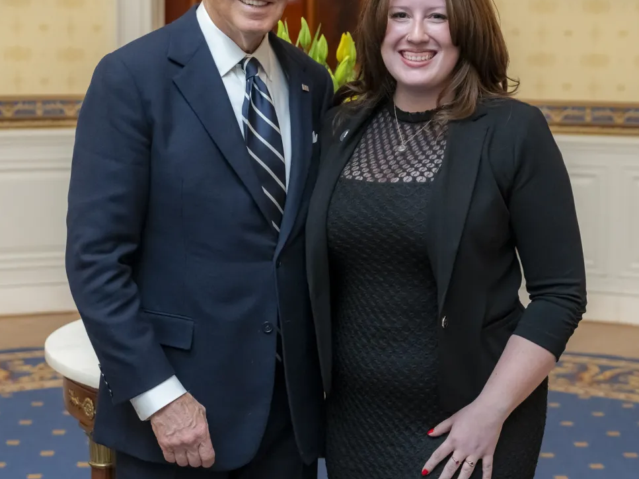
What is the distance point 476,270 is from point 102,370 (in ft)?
2.15

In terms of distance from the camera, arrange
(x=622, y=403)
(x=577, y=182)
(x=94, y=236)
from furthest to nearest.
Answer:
(x=577, y=182) > (x=622, y=403) > (x=94, y=236)

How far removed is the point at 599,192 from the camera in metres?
6.60

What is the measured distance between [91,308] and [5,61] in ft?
15.3

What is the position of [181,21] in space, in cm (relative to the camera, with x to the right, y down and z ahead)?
(-24, -38, 224)

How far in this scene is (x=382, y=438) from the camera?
2.23 m

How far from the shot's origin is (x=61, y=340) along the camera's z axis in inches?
119

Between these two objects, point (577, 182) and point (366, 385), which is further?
point (577, 182)

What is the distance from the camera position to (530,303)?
2180mm

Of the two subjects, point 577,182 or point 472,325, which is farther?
point 577,182

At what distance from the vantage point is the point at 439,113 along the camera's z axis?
2198 mm

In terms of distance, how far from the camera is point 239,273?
7.15 feet

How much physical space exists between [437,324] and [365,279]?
15cm

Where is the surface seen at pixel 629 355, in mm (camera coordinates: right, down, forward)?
(1421, 533, 5930)

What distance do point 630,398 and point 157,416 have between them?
3.46 metres

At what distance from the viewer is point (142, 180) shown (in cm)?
212

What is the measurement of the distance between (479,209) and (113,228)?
60 centimetres

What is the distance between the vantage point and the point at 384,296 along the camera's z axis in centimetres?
219

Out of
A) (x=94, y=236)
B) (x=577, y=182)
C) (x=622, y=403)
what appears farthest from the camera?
(x=577, y=182)

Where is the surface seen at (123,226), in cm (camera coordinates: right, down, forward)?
(-32, -2, 211)

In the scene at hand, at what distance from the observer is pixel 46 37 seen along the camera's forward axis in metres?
6.54

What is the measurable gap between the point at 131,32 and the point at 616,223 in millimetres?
2674

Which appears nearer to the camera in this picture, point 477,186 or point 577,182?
point 477,186
